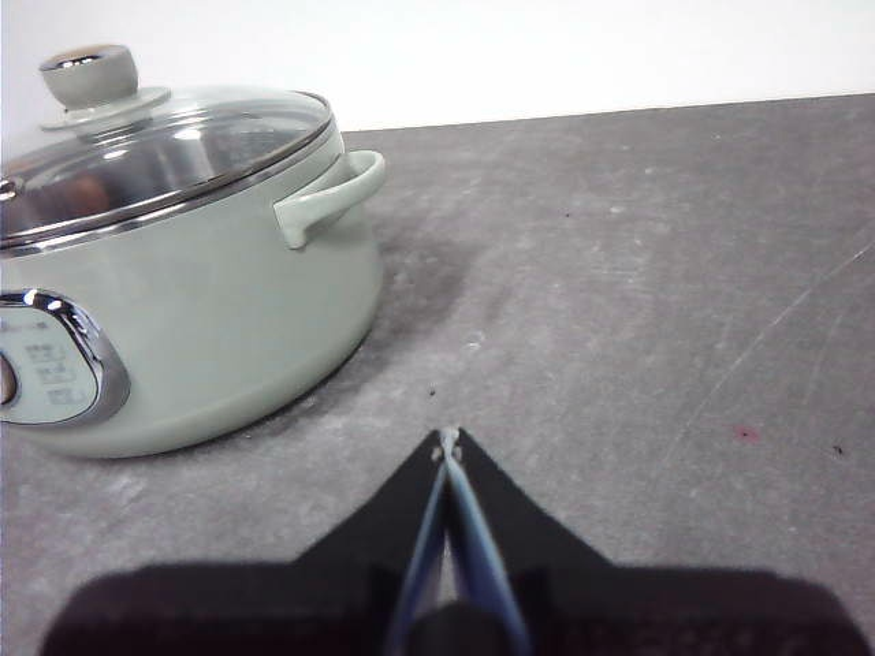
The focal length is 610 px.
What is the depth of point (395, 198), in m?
0.618
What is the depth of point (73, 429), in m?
0.297
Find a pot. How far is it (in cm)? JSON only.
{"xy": [193, 272], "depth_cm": 27.9}
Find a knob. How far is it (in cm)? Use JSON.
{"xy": [92, 75], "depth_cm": 31.4}
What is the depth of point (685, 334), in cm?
35.4
